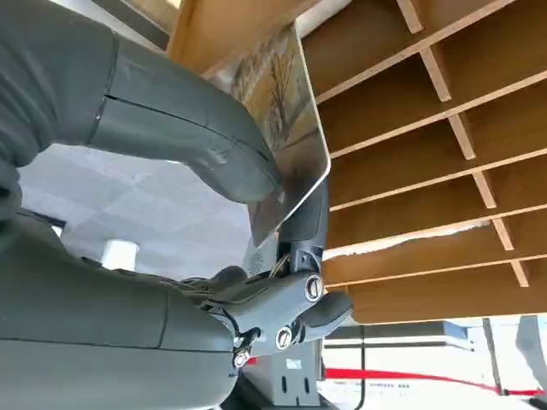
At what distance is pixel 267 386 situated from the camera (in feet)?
3.777

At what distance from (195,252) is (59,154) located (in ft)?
4.563

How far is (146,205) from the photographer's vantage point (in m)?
2.221

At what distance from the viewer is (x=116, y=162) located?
1.808 metres

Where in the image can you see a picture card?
[291, 141]

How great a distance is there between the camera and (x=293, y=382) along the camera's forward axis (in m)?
1.186

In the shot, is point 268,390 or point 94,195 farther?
point 94,195

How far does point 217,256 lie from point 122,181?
1.219 meters

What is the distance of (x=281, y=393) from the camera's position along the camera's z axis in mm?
1144

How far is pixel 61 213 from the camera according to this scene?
2.419 meters

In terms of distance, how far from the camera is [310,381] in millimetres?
1220

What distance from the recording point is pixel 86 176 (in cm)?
194.5

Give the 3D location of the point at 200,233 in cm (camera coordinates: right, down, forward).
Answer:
(-50.5, 19.8, 256.4)

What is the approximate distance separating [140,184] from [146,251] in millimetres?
1159

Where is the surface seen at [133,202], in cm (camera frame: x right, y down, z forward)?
(-82.5, -1.8, 218.5)

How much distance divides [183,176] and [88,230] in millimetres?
1212

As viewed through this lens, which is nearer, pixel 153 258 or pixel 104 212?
pixel 104 212
